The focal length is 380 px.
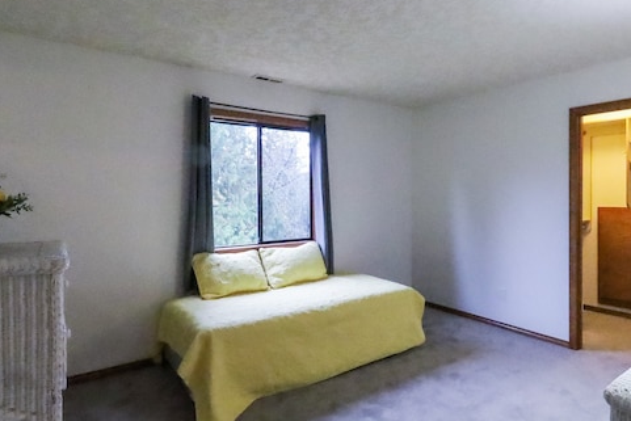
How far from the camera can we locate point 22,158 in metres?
2.72

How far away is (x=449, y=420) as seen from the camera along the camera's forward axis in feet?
7.10

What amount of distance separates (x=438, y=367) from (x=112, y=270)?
258 cm

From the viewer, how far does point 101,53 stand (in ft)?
9.65

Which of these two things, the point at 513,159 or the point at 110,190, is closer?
the point at 110,190

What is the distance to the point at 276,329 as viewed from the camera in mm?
2564

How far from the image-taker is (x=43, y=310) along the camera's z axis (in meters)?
1.14

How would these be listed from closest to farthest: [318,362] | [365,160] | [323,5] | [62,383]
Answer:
[62,383] → [323,5] → [318,362] → [365,160]

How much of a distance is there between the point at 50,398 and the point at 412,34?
2588 mm

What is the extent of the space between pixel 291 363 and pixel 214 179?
1.73 meters

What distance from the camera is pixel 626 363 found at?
2.77 meters

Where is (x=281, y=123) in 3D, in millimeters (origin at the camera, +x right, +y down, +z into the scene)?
(-313, -834, 3750)

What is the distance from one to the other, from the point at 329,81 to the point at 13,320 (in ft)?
10.1

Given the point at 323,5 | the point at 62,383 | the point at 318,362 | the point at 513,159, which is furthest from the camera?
the point at 513,159

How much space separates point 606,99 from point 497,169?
1.06m

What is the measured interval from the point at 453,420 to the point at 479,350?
3.71 ft

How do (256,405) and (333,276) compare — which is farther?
(333,276)

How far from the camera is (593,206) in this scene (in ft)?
14.1

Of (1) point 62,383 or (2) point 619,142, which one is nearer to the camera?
(1) point 62,383

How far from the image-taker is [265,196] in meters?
3.73

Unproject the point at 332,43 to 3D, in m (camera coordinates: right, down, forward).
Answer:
(0.13, -1.16, 2.69)

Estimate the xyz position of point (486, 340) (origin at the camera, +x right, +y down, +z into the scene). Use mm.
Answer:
(1575, 1196, 3353)

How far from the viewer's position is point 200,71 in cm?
332
